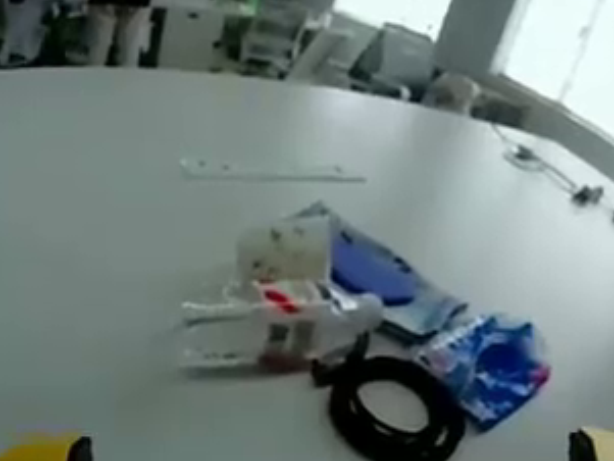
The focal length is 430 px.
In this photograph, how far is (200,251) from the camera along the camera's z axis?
434 millimetres

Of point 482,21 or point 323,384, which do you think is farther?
point 482,21

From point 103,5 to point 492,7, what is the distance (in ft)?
8.625

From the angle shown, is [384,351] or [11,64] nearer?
[384,351]

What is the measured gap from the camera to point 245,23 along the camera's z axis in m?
3.092

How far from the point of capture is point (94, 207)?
45.3 cm

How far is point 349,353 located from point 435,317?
0.114 metres

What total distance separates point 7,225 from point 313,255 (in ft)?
1.078

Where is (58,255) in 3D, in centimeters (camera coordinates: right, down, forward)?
(-24.1, 2.1, 36.9)

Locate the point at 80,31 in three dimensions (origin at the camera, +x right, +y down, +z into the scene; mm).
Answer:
(-1523, -1357, 2404)

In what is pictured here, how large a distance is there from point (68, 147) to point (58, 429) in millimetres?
452

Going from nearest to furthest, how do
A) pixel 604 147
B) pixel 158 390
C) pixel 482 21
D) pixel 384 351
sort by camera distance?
pixel 158 390 < pixel 384 351 < pixel 604 147 < pixel 482 21

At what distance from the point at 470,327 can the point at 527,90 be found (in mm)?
2659

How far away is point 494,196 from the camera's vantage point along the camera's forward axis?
0.836 metres

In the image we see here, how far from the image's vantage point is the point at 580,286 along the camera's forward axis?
60.6cm

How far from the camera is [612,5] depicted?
187.8 cm

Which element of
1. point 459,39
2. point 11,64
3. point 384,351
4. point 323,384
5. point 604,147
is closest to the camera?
point 323,384

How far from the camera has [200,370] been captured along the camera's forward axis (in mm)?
310

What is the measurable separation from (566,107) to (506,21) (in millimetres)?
758

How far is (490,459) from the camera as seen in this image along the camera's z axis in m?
0.293

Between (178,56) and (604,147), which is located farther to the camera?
(178,56)

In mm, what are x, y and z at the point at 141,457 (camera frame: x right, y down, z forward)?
(-107, 143, 234)

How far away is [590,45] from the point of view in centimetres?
208.1
